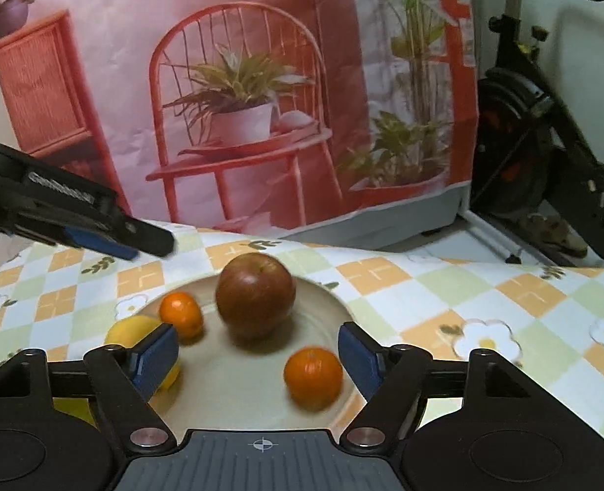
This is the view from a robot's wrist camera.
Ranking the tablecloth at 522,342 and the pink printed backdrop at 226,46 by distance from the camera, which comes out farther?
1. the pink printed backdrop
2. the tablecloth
1
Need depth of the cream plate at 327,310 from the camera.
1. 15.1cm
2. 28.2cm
2
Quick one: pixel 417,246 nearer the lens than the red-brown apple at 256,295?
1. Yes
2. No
2
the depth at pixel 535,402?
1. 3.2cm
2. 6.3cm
2
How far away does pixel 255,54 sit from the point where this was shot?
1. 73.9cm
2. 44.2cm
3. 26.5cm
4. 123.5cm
1
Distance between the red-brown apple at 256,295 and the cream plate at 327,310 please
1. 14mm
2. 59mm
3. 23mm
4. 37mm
2
